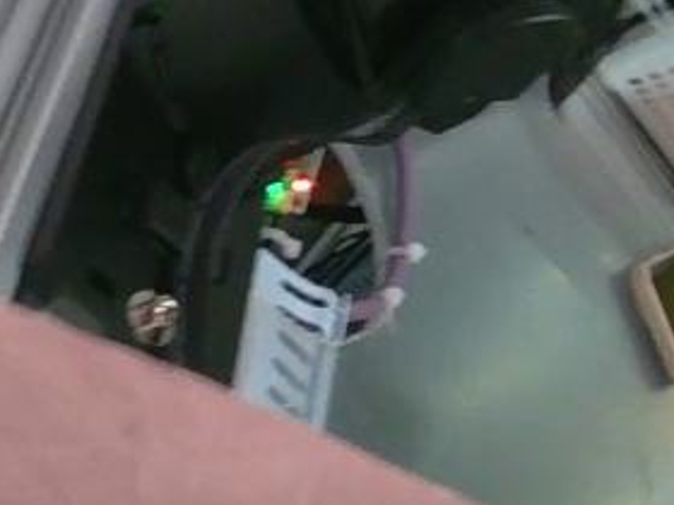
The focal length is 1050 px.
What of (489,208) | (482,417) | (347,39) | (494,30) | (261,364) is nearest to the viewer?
(494,30)

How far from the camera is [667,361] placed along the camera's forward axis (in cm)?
64.7

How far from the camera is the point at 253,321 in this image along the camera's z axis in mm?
325

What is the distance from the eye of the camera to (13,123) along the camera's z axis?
274 mm

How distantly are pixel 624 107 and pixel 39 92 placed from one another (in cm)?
57.9

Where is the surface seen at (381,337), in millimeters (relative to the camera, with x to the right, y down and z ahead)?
(15, 32, 392)

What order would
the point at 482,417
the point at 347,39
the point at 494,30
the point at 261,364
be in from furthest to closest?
the point at 482,417, the point at 261,364, the point at 347,39, the point at 494,30

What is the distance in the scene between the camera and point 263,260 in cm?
34.3

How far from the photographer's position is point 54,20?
0.306 metres

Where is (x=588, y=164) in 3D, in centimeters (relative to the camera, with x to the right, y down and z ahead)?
(15.3, -5.3, 67.1)

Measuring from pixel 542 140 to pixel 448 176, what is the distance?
146 mm

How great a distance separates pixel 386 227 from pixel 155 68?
12.7 centimetres

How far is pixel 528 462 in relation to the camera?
0.459m

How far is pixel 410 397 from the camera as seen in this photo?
39.4 cm

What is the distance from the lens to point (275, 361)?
325 millimetres

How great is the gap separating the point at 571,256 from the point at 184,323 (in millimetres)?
355

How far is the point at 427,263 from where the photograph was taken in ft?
1.454

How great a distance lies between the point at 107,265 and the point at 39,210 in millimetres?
23

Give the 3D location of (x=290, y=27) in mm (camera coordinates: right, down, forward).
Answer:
(-13, -59, 278)

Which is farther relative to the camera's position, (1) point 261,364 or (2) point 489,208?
(2) point 489,208

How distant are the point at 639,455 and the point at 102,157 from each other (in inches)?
15.24
